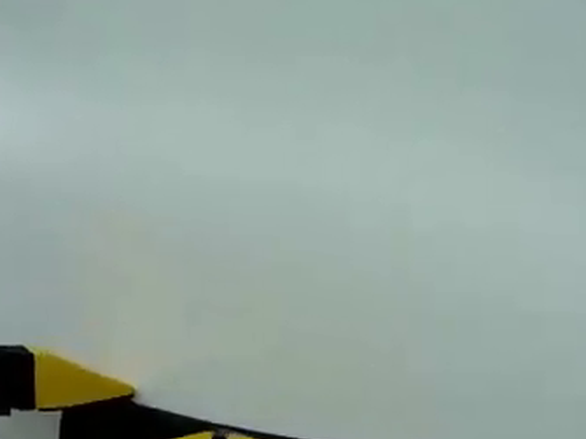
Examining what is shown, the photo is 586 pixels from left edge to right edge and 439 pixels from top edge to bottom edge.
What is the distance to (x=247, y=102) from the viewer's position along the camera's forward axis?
0.171 m

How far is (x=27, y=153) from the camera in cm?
20.6

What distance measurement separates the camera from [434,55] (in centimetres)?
15.8

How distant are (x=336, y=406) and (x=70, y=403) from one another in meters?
0.101

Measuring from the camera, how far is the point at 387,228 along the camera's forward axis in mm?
139

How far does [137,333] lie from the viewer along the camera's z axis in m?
0.147

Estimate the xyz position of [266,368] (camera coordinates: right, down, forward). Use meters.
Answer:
(-0.009, 0.056, 0.132)

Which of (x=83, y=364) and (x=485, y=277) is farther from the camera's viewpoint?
(x=83, y=364)

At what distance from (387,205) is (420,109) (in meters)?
0.048

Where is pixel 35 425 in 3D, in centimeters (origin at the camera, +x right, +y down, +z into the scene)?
(-13.5, 11.3, 14.1)

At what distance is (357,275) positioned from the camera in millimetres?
136

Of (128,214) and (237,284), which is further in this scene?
(128,214)

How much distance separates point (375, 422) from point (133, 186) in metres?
0.153

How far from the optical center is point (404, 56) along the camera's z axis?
0.161 m

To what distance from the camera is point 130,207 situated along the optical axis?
16.8 centimetres

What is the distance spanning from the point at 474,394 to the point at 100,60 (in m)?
0.282

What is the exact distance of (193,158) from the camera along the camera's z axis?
6.62 inches

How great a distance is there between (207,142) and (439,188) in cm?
10.6

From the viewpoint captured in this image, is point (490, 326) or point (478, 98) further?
point (478, 98)

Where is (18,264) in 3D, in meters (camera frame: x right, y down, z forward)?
(-0.165, 0.025, 0.177)

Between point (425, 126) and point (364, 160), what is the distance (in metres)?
0.032
